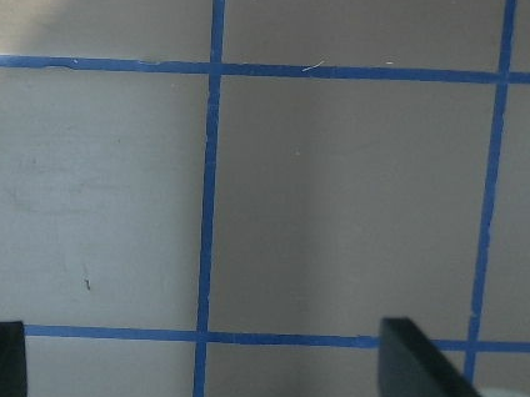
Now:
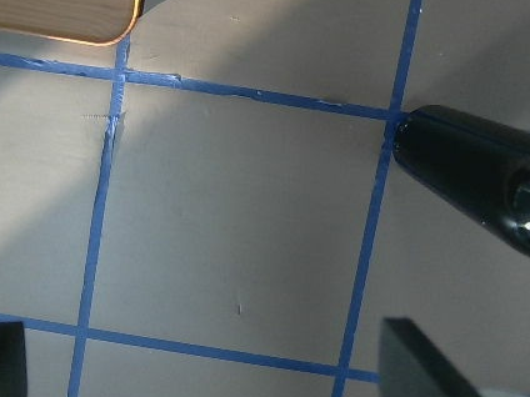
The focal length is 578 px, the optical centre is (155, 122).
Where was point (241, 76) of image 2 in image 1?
[55, 46]
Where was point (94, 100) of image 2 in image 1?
out of view
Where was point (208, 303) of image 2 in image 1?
[56, 282]
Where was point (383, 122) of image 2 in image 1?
[205, 77]
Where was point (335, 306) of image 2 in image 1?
[185, 270]
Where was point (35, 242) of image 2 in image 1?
out of view
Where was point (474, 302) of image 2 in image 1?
[326, 250]
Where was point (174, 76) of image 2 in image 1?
out of view
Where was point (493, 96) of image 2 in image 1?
[315, 36]
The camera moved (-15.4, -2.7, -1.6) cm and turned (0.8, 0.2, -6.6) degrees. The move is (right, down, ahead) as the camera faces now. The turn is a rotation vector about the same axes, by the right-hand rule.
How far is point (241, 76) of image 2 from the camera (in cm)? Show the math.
Same point in image 1: (55, 46)
Lens distortion: small
Without the rotation = (55, 46) rotated by (-0.8, -0.2, 6.6) degrees = (62, 43)
Disparity in x = 62 - 241 = -179 px
Pixels from centre = 62 - 155 = -93 px
Depth = (focal length * move right - pixels from centre * move ahead) / disparity = (578 * (-15.4) - (-93) * (-1.6)) / (-179) = (-8901.2 - 148.8) / (-179) = -9050 / (-179) = 50.6 cm
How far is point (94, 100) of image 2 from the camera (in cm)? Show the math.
Same point in image 1: out of view, so can't triangulate
Depth by eye ≈ 50.7 cm
